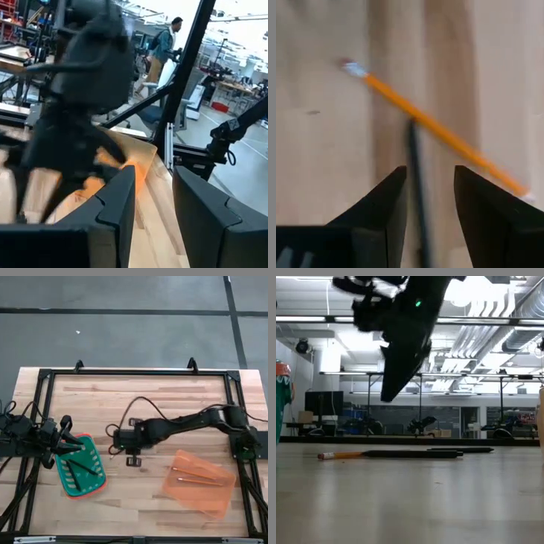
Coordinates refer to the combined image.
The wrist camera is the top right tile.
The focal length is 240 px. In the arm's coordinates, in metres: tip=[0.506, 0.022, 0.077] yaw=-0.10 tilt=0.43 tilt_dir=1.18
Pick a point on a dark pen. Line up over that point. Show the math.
Dark pen: pixel (416, 161)
Spot straight below the gripper: (410, 163)
Error right in the picture ≈ 0.005 m
Error up in the picture ≈ 0.002 m
Picture right, in the arm's axes = (cos(yaw), sin(yaw)) = (cos(-0.10), sin(-0.10)) = (0.995, -0.100)
Picture up, in the arm's axes = (-sin(yaw), cos(yaw)) = (0.100, 0.995)
Move = error right * picture right + error up * picture up = 0.005 * (0.995, -0.100) + 0.002 * (0.100, 0.995) = (0.005, 0.001) m
Target = tip + move = (0.506, 0.022) + (0.005, 0.001) = (0.511, 0.023) m
Length of the move = sqrt(0.005^2 + 0.001^2) = 0.005 m
Lined up to begin with (within 0.02 m)? 0.005 < 0.02, so yes
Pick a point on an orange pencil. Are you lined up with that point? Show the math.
Orange pencil: pixel (428, 127)
Spot straight below the gripper: (410, 163)
Error right in the picture ≈ 0.013 m
Error up in the picture ≈ 0.028 m
Picture right, in the arm's axes = (cos(yaw), sin(yaw)) = (cos(-0.10), sin(-0.10)) = (0.995, -0.100)
Picture up, in the arm's axes = (-sin(yaw), cos(yaw)) = (0.100, 0.995)
Move = error right * picture right + error up * picture up = 0.013 * (0.995, -0.100) + 0.028 * (0.100, 0.995) = (0.016, 0.027) m
Target = tip + move = (0.506, 0.022) + (0.016, 0.027) = (0.522, 0.049) m
Length of the move = sqrt(0.016^2 + 0.027^2) = 0.031 m
Lined up (within 0.02 m)? 0.031 >= 0.02, so no
